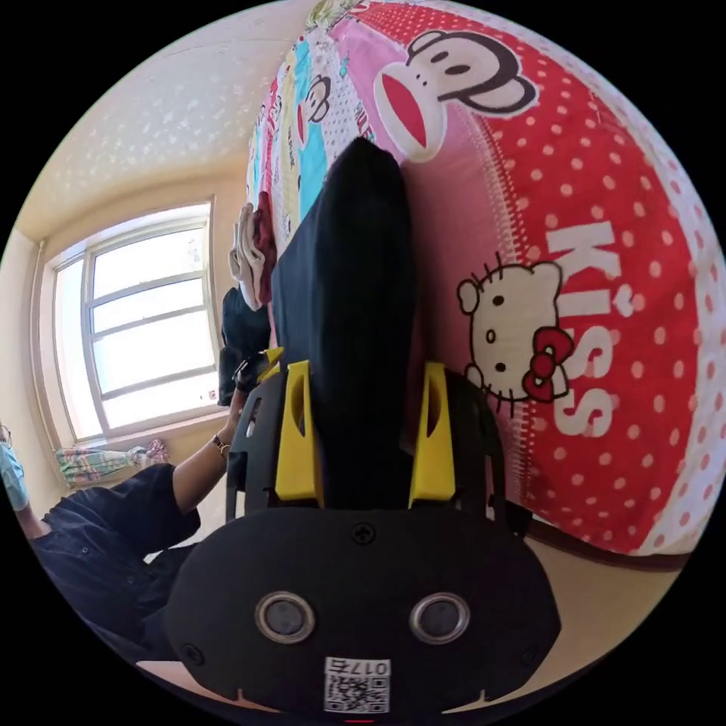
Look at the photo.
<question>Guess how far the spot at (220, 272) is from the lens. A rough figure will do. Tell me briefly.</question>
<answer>The depth at the spot at (220, 272) is 50 in.</answer>
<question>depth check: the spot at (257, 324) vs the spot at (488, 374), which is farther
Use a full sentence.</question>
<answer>Given the spot at (257, 324) and the spot at (488, 374), the farther one from the lens is the spot at (257, 324).</answer>
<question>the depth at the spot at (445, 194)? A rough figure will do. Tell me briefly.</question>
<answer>The depth at the spot at (445, 194) is 4 in.</answer>
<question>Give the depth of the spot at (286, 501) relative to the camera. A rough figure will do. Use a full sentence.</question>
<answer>Seen from the camera, the spot at (286, 501) lies at a depth of 2 in.</answer>
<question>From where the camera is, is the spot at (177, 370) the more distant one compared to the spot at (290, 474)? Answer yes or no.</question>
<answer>Yes</answer>
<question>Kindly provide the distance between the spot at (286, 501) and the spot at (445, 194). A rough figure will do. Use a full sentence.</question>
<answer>The distance from the spot at (286, 501) to the spot at (445, 194) is 6 in.</answer>
